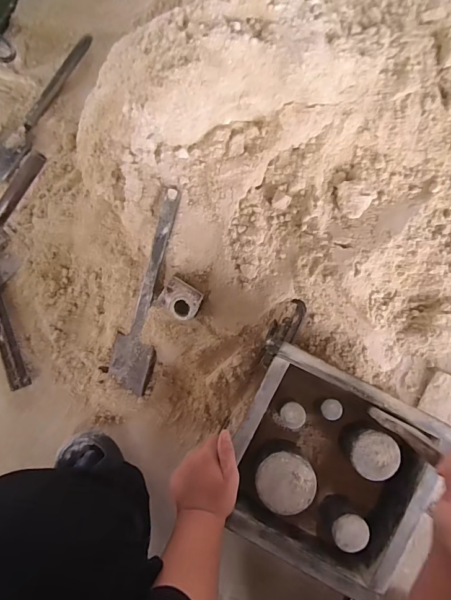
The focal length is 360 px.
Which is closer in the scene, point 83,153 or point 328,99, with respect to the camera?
point 328,99

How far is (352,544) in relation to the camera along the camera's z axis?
1.437 ft

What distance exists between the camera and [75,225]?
1.899 feet

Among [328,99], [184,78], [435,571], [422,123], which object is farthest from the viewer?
[422,123]

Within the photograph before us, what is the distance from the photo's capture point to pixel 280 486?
1.465ft

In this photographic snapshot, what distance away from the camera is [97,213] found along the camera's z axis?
22.04 inches

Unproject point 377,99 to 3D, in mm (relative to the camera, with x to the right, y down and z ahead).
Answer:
(200, -264, 494)

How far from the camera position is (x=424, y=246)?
571 mm

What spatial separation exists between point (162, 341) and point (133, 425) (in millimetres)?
159

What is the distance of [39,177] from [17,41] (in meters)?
0.254

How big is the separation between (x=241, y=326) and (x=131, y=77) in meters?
0.356

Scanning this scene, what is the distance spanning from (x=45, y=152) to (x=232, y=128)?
1.139 feet

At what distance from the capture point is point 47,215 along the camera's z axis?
2.035 feet

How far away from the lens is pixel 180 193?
50.7 centimetres

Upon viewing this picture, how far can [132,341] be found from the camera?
1.827 ft

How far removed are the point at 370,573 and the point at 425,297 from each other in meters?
0.396

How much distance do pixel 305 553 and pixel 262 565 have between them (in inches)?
5.88

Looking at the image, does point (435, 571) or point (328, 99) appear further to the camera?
point (328, 99)

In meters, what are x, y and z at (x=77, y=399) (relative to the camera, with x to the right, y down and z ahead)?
(-0.242, 0.162, 0.580)

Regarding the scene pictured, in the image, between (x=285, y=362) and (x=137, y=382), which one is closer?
(x=285, y=362)

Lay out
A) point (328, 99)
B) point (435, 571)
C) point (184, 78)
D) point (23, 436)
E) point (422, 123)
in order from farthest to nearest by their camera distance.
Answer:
point (23, 436) > point (422, 123) > point (328, 99) > point (184, 78) > point (435, 571)

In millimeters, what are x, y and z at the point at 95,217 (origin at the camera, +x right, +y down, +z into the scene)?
(-203, -128, 565)

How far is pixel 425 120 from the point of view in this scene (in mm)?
527
